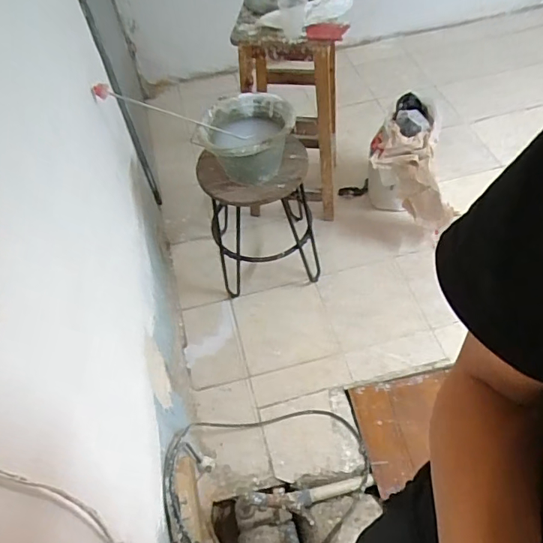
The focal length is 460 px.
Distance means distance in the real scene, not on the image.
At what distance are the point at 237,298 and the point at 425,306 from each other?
61.7 centimetres

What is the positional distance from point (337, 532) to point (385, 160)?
3.471ft

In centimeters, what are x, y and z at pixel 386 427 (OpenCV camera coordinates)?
(31.9, 43.3, 127.8)

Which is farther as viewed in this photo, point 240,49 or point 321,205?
point 321,205

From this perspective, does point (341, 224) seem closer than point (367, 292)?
No

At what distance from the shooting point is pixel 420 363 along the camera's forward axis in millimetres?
1396

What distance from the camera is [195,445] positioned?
49.14 inches

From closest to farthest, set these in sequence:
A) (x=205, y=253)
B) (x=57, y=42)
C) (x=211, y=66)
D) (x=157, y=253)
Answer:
(x=57, y=42) → (x=157, y=253) → (x=205, y=253) → (x=211, y=66)

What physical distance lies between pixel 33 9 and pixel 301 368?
46.42 inches

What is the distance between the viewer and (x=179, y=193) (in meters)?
1.770

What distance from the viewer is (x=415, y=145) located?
144.8cm

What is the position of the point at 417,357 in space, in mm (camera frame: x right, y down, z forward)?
(445, 262, 1408)

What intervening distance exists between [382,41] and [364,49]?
0.179 m

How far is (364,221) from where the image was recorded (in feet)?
5.625

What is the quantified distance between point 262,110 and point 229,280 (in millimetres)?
579

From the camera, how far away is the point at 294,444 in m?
1.265

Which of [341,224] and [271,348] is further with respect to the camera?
[341,224]

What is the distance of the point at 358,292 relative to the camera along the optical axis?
1542 mm

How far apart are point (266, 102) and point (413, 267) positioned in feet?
2.532

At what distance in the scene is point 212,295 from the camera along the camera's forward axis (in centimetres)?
153.4

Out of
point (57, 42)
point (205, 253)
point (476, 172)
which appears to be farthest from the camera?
point (476, 172)

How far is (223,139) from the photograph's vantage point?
46.49 inches

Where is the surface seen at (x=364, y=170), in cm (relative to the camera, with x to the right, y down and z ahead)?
(35.9, -38.8, 177.7)
